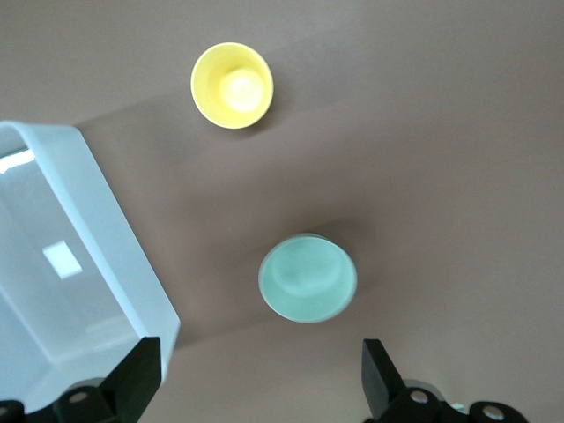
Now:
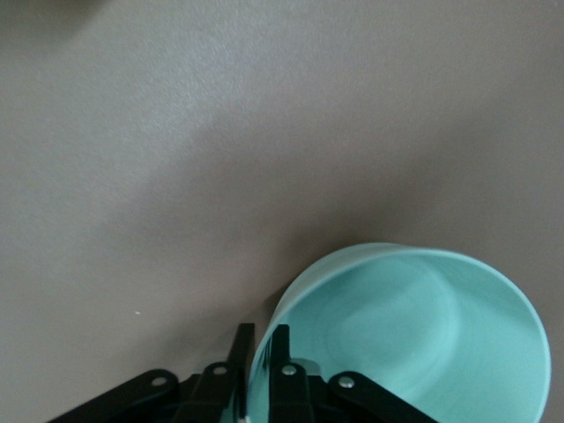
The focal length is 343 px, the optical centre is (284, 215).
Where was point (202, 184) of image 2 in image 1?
[267, 192]
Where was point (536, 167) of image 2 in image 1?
[379, 224]
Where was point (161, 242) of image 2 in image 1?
[247, 206]
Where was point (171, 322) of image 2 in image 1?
[239, 233]
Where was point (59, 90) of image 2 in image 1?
[235, 150]
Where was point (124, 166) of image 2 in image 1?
[245, 178]
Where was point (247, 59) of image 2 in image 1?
[295, 160]
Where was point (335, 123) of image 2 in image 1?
[316, 188]
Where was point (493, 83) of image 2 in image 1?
[372, 193]
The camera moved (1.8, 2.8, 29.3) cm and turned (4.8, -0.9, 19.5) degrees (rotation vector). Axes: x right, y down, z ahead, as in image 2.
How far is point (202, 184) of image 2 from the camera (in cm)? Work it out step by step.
Match in image 1: (267, 192)
Lens distortion: small
Corrected for the turn = (267, 192) rotated by (-4.8, 0.9, -19.5) degrees = (270, 226)
Parallax in x = 270 - 202 = 68 px
Pixels from centre = 270 - 284 = -14 px
Depth = (focal length * move right - pixels from centre * move ahead) / parallax = (343 * 1.8 - (-14) * 29.3) / 68 = (617.4 - (-410.2)) / 68 = 1027.6 / 68 = 15.1 cm
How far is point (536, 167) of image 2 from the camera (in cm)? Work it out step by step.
Match in image 1: (379, 224)
Lens distortion: small
Corrected for the turn = (379, 224) rotated by (-4.8, 0.9, -19.5) degrees = (387, 219)
Parallax in x = 387 - 536 = -149 px
Pixels from centre = 387 - 284 = 103 px
Depth = (focal length * move right - pixels from centre * move ahead) / parallax = (343 * 1.8 - 103 * 29.3) / (-149) = (617.4 - 3017.9) / (-149) = -2400.5 / (-149) = 16.1 cm
